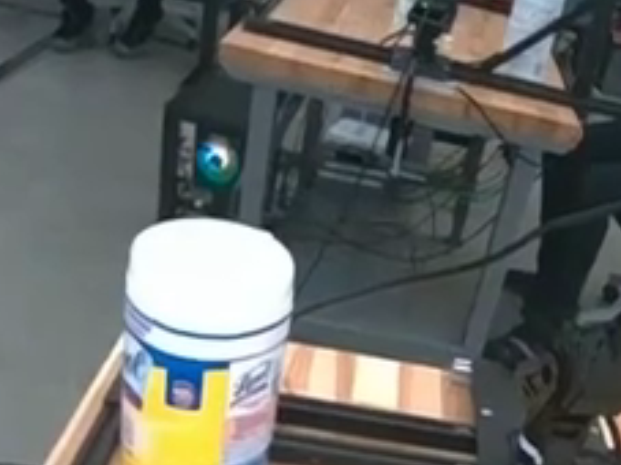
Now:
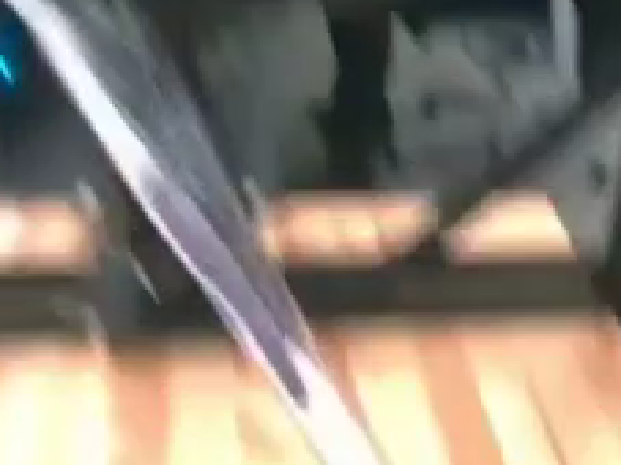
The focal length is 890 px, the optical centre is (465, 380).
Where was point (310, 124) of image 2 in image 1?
[514, 287]
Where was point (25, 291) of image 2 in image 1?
[423, 439]
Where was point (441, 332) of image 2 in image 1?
out of view
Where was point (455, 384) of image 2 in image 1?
out of view
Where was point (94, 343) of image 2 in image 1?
out of view
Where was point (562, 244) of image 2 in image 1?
out of view
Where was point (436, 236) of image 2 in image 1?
out of view
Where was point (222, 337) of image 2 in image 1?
out of view
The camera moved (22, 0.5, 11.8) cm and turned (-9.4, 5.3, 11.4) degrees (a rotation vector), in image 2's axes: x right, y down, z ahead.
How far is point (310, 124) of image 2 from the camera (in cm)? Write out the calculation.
In image 1: (514, 287)
Lens distortion: small
With the camera's turn undone = (514, 287) rotated by (9.4, -5.3, -11.4) degrees = (397, 136)
Shift in x = 397 − 310 = 87 px
Pixels from centre = 397 − 465 = -68 px
Depth = (focal length × move right − pixels from centre × move ahead) ÷ shift = (890 × 22 − (-68) × 11.8) ÷ 87 = (19580 − (-802.4)) ÷ 87 = 20382.4 ÷ 87 = 234.3 cm
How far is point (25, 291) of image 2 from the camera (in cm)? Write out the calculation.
In image 1: (423, 439)
Lens distortion: small
With the camera's turn undone = (423, 439) rotated by (9.4, -5.3, -11.4) degrees = (338, 309)
Shift in x = 338 − 25 = 313 px
Pixels from centre = 338 − 465 = -127 px
Depth = (focal length × move right − pixels from centre × move ahead) ÷ shift = (890 × 22 − (-127) × 11.8) ÷ 313 = (19580 − (-1498.6)) ÷ 313 = 21078.6 ÷ 313 = 67.3 cm
